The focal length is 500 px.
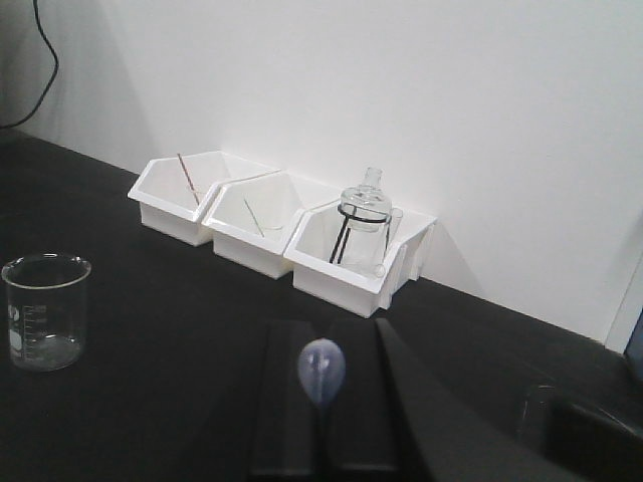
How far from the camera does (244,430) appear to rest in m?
0.08

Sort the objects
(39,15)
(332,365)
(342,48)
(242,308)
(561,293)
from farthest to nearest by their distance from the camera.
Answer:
(39,15), (342,48), (561,293), (242,308), (332,365)

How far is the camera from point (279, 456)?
0.07 metres

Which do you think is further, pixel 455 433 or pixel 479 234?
pixel 479 234

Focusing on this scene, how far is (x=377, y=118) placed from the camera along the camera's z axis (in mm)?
857

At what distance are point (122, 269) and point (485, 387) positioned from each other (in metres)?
0.52

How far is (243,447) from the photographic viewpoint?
7.4 centimetres

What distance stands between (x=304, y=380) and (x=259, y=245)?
66.3cm

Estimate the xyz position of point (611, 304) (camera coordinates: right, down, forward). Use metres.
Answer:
(0.432, 0.117, 0.749)

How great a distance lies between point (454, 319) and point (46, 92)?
3.630ft

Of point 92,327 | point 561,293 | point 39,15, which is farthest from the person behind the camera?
point 39,15

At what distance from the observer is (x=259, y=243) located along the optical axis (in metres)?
0.75

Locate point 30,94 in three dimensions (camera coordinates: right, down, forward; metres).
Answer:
(-0.731, -0.332, 1.259)

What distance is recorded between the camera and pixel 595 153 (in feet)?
2.35

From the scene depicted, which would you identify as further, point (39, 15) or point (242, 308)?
point (39, 15)

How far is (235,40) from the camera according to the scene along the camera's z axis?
95.3 centimetres

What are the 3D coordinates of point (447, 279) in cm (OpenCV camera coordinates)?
(21.7, 9.2, 86.1)

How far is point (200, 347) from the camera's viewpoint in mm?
583

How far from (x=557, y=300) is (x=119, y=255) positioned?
0.68 m

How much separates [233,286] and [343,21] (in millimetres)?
482

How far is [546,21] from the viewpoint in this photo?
0.71 metres

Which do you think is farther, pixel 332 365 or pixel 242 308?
pixel 242 308

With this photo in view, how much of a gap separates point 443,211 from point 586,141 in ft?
0.76
